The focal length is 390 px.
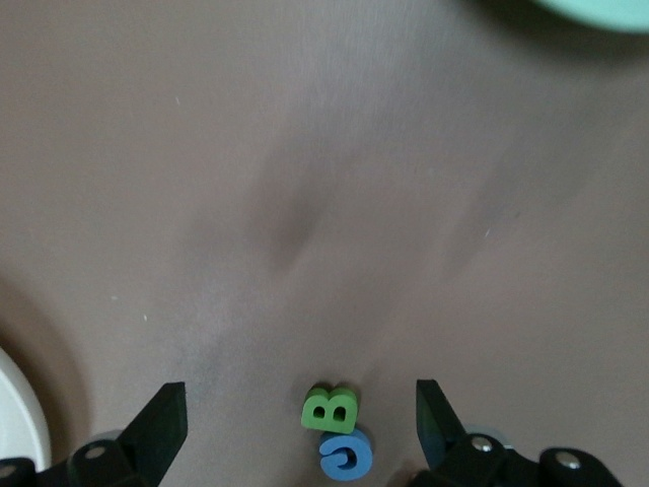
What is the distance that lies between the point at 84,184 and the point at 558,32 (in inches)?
9.79

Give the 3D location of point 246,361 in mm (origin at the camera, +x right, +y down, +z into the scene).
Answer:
(-46, 67, 225)

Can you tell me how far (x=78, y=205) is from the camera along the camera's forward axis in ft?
0.680

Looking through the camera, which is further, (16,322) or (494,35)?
(16,322)

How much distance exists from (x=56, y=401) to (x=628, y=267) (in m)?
0.334

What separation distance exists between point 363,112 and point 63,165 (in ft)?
0.519

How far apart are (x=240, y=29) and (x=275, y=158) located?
63 mm

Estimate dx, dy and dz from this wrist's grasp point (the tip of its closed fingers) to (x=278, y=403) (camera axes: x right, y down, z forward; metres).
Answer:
(-0.018, 0.033, 0.066)

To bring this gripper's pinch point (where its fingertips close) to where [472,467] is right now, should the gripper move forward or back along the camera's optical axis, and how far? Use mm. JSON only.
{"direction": "back", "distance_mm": 69}

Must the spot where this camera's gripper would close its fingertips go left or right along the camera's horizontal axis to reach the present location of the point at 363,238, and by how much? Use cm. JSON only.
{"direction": "right", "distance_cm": 3.0}

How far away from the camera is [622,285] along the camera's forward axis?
0.213 m

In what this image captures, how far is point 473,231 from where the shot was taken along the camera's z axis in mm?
208

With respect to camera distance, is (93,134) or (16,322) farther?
(16,322)

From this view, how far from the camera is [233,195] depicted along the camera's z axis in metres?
0.205

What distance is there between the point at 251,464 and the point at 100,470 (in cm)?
16.4

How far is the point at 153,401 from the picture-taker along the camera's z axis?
0.431 feet

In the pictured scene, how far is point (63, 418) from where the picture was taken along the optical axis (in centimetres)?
23.3

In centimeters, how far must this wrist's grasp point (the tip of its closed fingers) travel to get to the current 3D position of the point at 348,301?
6.4

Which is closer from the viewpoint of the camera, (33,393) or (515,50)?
(515,50)

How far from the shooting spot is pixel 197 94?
19.5cm

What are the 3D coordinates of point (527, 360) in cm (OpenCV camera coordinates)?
(11.5, 6.6, 22.2)

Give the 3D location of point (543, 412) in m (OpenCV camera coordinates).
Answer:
(0.127, 0.099, 0.229)

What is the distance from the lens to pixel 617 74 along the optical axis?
189 mm

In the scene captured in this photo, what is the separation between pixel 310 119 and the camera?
0.648 ft

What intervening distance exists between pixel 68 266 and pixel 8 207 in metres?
0.043
